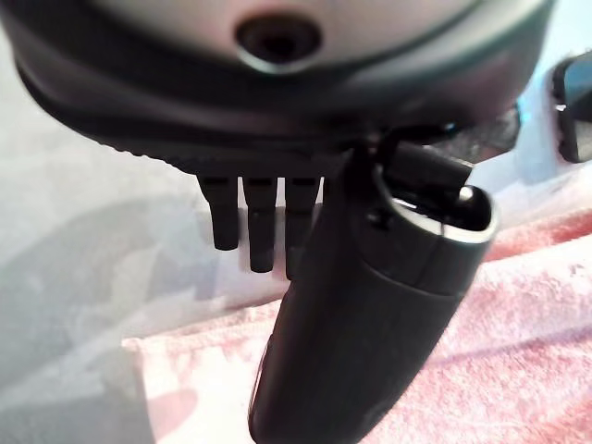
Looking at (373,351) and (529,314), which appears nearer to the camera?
(373,351)

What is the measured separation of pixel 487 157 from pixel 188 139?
0.211ft

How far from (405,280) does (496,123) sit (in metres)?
0.039

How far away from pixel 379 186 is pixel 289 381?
0.054 meters

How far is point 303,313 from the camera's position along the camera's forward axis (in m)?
0.067

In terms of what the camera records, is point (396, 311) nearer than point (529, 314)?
Yes

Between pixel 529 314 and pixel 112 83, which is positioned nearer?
pixel 112 83

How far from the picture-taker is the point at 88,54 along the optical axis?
0.048 m

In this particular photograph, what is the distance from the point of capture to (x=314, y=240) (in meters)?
0.064

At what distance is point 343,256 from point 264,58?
0.039m

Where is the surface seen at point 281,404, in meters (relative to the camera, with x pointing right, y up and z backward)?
(-0.004, -0.046, -0.075)

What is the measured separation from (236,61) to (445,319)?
0.064 metres

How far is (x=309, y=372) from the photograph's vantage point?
67mm

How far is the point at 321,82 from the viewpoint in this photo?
0.154ft

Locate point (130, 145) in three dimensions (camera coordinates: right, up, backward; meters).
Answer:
(-0.038, 0.020, -0.063)

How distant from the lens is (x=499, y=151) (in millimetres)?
65

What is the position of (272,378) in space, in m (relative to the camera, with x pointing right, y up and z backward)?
(-0.007, -0.041, -0.077)

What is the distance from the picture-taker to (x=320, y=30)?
4.4 cm

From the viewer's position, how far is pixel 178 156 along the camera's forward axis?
69 mm

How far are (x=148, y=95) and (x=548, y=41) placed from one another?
0.187 m

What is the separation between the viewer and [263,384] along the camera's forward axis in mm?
82
